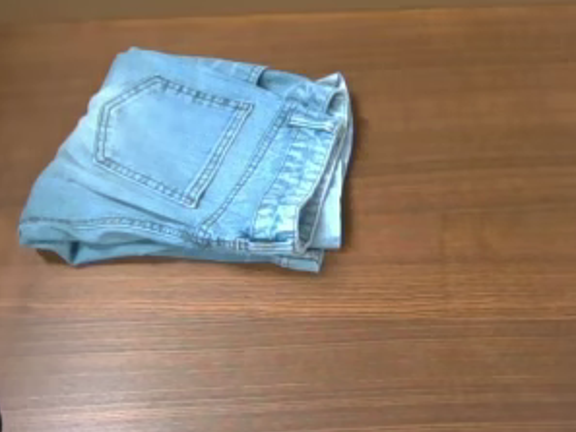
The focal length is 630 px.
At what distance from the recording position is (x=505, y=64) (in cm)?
65.3

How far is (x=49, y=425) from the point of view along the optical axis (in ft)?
1.66

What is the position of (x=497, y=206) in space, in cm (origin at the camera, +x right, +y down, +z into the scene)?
(18.9, -0.9, 56.4)

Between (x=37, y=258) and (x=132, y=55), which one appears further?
(x=132, y=55)

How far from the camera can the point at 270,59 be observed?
69.0 cm

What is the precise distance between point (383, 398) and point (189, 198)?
9.14 inches

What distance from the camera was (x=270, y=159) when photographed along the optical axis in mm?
575

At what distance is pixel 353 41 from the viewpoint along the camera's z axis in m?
0.69

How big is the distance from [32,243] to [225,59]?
0.29 metres

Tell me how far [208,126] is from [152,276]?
15.0cm

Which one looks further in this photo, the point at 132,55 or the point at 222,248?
the point at 132,55

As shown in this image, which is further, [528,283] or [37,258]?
[37,258]

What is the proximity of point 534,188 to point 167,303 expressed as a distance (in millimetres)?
344

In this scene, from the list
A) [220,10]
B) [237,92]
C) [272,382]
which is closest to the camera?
[272,382]

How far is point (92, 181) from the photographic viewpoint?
0.57m

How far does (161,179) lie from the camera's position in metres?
0.57

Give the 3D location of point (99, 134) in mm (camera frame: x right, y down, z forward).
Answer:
(-175, -77, 589)

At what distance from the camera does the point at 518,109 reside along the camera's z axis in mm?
620

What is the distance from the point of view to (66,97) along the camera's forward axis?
690mm

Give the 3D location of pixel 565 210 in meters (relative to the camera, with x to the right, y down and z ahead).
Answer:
(0.249, -0.005, 0.556)

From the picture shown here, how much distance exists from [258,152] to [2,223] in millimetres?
256

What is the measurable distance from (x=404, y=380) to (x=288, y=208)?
0.16 metres

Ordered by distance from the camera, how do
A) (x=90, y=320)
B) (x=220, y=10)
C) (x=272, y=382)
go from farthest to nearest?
(x=220, y=10) > (x=90, y=320) > (x=272, y=382)
